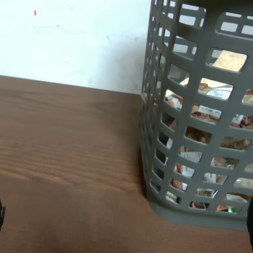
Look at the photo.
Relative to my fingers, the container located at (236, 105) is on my right.
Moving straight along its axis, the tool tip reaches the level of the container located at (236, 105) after 9.5 centimeters.
